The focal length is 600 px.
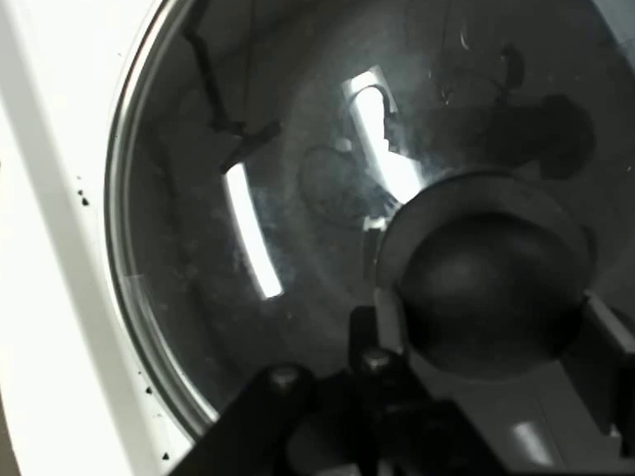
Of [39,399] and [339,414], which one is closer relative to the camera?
[339,414]

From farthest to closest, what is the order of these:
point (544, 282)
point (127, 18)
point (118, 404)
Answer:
point (118, 404)
point (127, 18)
point (544, 282)

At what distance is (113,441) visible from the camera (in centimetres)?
38.3

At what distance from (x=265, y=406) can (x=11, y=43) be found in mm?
292

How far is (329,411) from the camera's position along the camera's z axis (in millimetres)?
117

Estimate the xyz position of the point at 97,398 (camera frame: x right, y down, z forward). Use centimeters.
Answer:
(-13.2, 9.7, 37.3)

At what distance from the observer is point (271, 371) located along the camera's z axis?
11.9cm

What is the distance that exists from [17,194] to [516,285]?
0.964 ft

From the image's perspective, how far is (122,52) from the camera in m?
0.322

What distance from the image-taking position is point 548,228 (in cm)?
15.1

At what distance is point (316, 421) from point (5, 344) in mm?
343

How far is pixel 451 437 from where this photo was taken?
9.3 cm

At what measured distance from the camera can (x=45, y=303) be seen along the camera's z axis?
1.238 ft

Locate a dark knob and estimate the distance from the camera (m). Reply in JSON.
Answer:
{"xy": [492, 291], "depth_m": 0.146}

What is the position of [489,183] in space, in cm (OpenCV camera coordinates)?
(4.7, -1.5, 16.0)

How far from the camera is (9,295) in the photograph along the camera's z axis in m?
0.383

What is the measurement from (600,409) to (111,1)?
0.295 m

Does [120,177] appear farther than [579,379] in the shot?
Yes
